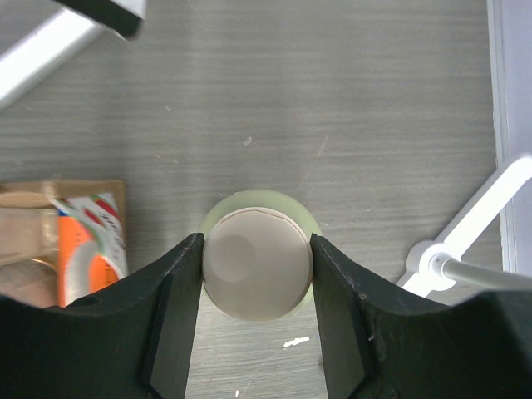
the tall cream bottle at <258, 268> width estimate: 0.043 meters
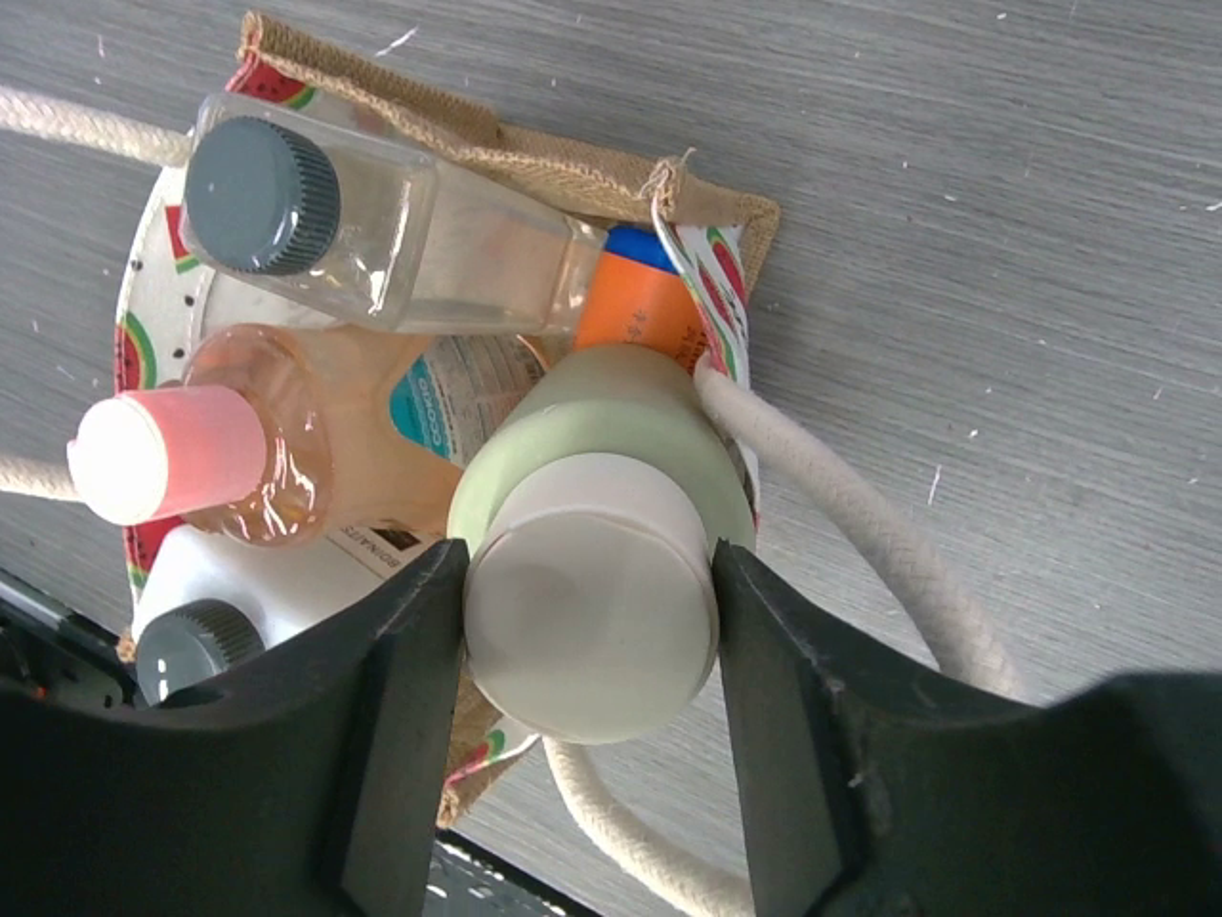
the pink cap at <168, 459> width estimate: 0.029 meters
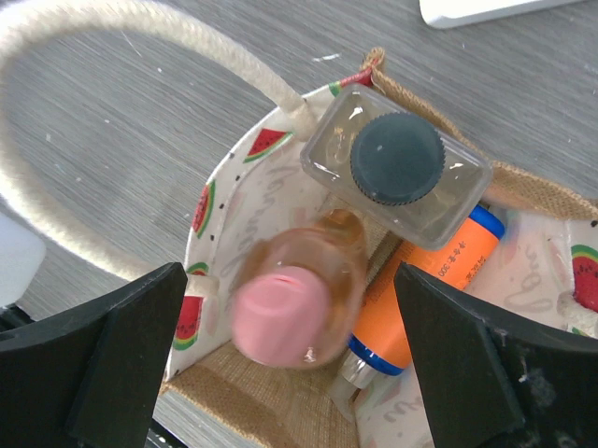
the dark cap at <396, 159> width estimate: 0.035 meters
